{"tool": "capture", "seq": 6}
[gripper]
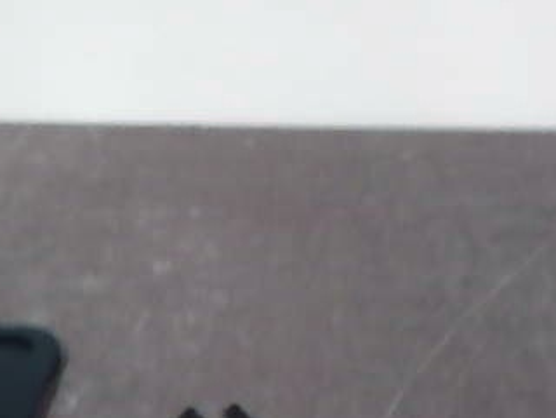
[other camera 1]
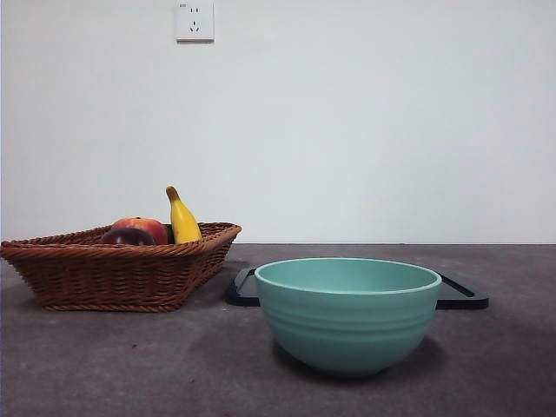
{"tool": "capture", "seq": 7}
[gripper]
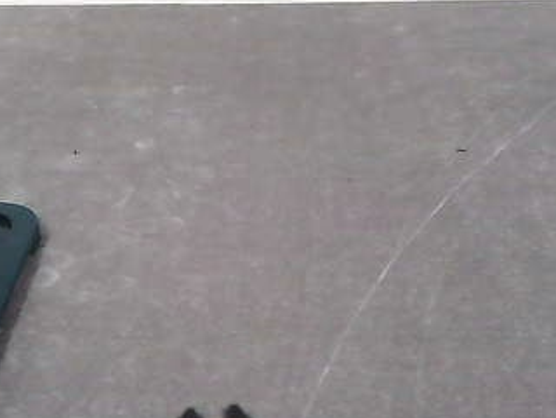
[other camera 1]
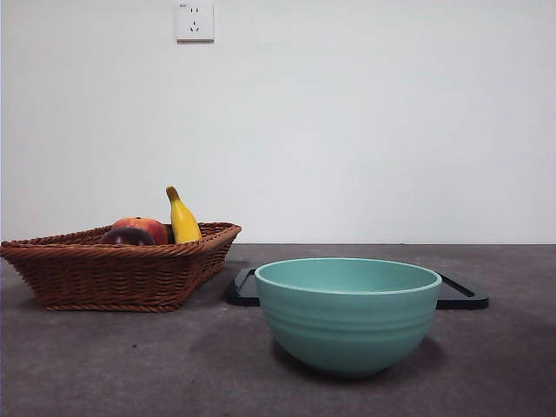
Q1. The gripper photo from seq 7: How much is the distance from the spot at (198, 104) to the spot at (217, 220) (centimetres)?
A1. About 14.3 cm

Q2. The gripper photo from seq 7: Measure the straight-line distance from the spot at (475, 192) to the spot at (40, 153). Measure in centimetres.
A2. About 24.1 cm

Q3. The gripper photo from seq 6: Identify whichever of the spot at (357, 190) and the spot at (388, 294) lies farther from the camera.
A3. The spot at (357, 190)

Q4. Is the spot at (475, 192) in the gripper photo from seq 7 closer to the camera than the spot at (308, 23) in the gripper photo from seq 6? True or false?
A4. True

